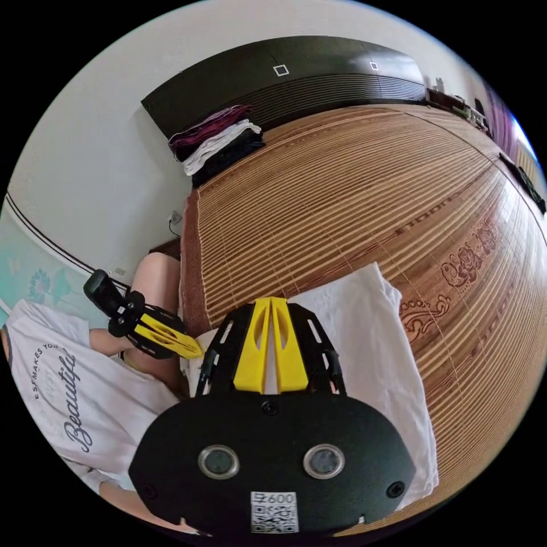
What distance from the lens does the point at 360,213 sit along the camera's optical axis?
0.835 feet

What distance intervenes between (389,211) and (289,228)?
196mm

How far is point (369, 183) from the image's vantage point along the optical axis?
271 mm

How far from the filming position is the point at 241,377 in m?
0.061

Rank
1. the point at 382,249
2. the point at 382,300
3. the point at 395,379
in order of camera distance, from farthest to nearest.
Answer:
the point at 382,249 → the point at 382,300 → the point at 395,379

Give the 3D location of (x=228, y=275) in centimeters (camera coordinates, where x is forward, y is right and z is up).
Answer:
(31.3, -8.3, 1.2)

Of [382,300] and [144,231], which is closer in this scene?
[382,300]

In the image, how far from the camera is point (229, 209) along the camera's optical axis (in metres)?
0.410

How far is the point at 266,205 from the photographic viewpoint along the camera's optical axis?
1.174 feet

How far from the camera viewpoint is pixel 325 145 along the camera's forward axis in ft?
1.298

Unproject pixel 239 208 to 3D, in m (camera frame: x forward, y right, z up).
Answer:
(0.396, -0.083, 0.192)

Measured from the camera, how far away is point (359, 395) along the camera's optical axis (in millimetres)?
135

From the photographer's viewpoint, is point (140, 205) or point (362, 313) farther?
point (140, 205)

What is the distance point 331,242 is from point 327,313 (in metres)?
0.126

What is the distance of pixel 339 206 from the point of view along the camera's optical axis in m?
0.278

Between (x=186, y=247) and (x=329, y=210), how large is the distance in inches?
15.25

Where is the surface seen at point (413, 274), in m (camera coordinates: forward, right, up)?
(0.179, 0.209, 0.010)

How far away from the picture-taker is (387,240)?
216 millimetres

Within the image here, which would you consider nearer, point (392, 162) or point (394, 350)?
point (394, 350)

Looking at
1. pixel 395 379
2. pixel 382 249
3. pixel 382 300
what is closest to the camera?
pixel 395 379

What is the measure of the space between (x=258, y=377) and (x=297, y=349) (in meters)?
0.023

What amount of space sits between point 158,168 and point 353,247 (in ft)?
4.958

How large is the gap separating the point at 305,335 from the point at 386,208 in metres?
0.301
